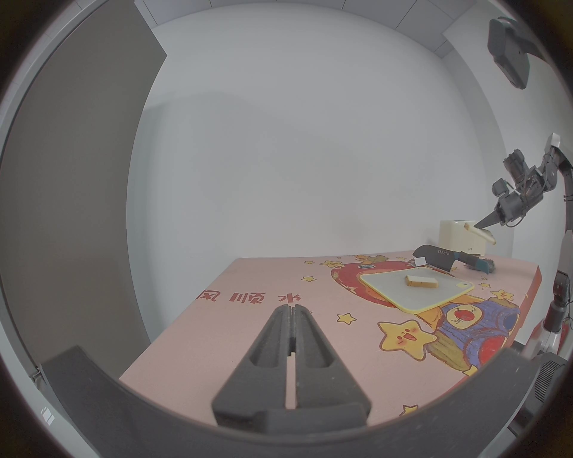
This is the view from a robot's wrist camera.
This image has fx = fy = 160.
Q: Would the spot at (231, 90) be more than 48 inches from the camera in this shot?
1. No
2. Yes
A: 1
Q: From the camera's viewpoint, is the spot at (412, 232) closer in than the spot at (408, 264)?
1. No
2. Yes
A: 1
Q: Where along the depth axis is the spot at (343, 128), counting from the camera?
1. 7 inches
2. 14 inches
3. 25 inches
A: 3
